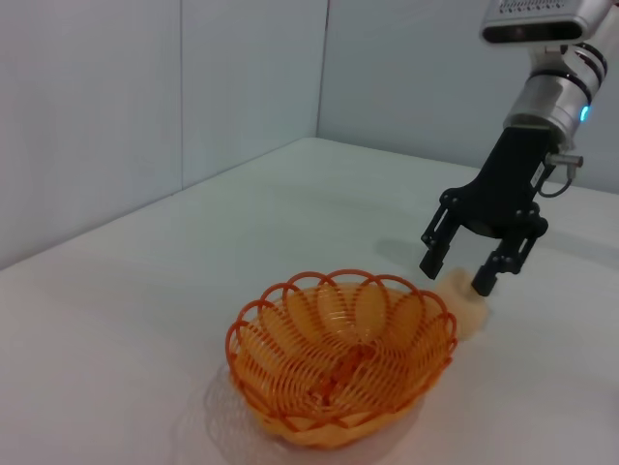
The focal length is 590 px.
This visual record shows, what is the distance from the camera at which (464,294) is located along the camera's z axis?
18.91 inches

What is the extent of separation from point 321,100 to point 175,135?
382mm

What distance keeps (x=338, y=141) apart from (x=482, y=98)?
0.244 meters

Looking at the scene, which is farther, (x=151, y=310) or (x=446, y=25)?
(x=446, y=25)

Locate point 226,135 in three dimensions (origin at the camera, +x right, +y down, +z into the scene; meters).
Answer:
(-0.100, -0.132, 0.775)

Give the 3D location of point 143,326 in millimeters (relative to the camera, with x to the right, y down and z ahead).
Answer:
(-125, 72, 463)

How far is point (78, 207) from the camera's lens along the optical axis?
58.0cm

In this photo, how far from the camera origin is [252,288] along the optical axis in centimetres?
52.9

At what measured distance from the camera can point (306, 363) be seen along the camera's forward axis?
0.415 metres

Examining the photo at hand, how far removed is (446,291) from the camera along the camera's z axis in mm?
485

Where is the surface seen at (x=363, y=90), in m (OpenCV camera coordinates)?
(0.098, -0.237, 0.966)

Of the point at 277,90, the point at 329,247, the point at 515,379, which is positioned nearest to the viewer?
the point at 515,379

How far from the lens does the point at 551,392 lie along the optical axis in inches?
16.99

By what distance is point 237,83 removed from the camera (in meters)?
0.768

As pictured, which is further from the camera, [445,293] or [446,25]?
[446,25]

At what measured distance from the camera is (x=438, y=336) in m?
0.402

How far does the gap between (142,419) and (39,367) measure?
3.64 inches

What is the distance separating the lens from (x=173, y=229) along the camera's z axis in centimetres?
62.7

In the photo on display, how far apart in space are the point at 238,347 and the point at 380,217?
1.140ft

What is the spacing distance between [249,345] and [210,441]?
0.069 metres

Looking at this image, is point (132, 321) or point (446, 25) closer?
point (132, 321)

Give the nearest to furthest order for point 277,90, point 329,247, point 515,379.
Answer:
point 515,379 → point 329,247 → point 277,90

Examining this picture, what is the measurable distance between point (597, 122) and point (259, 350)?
2.217 feet
